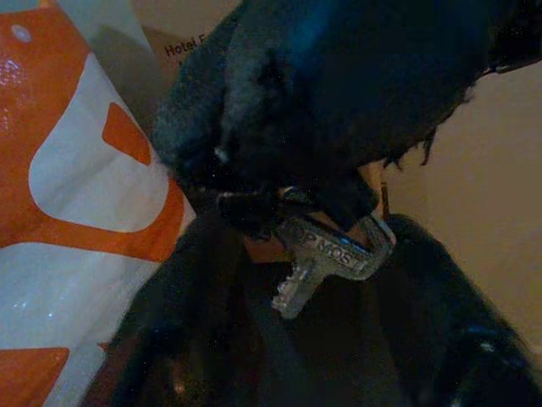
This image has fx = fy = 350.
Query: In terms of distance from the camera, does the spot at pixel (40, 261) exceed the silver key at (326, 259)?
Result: yes
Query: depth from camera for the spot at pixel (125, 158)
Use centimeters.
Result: Close to 30.1 centimeters.
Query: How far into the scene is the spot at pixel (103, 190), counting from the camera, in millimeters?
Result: Looks like 277 millimeters.
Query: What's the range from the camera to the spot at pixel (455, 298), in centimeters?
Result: About 6.4 centimeters from the camera.
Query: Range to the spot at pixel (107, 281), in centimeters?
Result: 27.3 centimeters, roughly.
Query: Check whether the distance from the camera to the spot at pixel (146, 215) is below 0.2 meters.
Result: no
